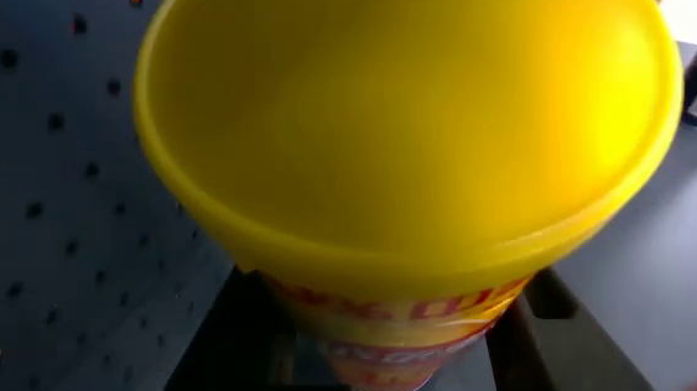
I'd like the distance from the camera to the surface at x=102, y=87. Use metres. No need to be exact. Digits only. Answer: 0.18
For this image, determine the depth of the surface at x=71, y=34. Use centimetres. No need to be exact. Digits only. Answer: 17
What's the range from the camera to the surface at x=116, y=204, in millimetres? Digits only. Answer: 202
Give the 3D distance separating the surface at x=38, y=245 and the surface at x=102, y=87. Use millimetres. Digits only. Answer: 76
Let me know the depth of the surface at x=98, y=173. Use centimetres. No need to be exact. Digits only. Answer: 19
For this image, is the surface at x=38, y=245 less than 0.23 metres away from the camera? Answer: Yes
